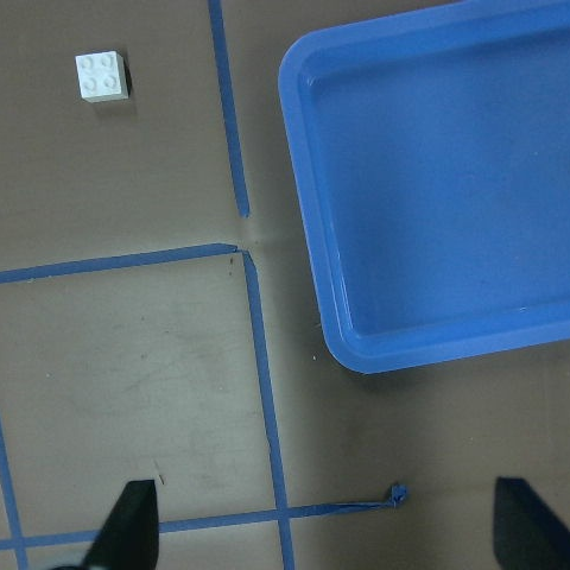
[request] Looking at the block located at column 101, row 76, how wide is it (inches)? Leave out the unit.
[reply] 1.4
